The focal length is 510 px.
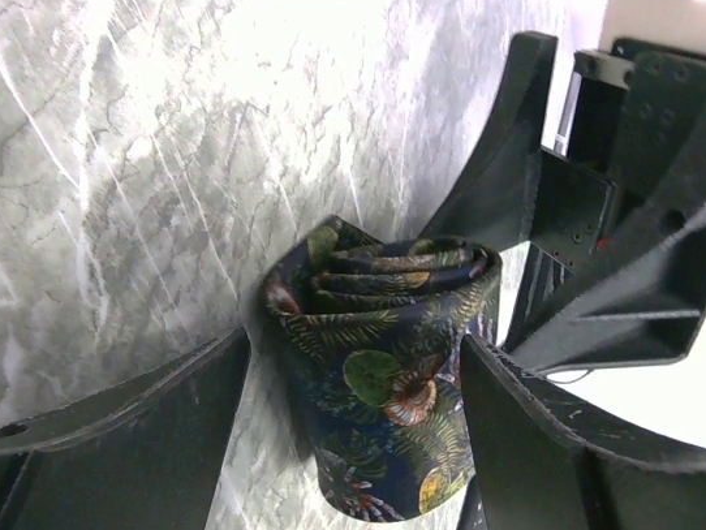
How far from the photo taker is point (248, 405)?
159mm

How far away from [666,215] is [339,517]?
0.168 meters

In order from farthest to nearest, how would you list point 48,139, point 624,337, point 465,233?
point 465,233 → point 624,337 → point 48,139

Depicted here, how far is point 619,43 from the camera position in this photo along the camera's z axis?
202 millimetres

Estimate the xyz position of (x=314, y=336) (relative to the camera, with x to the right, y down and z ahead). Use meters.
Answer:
(-0.011, 0.020, 0.145)

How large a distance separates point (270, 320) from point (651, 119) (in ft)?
0.504

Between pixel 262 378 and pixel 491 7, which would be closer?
pixel 262 378

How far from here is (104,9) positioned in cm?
11.4

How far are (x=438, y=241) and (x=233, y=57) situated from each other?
92 mm

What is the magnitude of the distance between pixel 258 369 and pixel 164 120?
79mm

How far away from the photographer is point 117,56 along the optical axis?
117 mm

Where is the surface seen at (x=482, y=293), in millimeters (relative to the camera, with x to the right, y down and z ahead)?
(40, 9, 155)

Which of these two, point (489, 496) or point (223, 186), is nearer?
point (489, 496)

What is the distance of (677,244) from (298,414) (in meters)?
0.145

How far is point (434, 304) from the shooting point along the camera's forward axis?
0.473 feet

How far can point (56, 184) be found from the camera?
10.7 centimetres

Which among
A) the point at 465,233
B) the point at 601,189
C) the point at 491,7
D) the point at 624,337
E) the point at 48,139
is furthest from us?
the point at 491,7

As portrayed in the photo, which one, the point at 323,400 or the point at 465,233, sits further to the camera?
the point at 465,233

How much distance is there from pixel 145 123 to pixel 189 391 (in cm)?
6.5

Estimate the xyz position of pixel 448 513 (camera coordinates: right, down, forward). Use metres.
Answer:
(0.062, 0.161, 0.322)

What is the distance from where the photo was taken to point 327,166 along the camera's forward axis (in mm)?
187

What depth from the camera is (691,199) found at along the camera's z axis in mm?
153

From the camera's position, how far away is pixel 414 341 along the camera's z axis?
0.464 ft
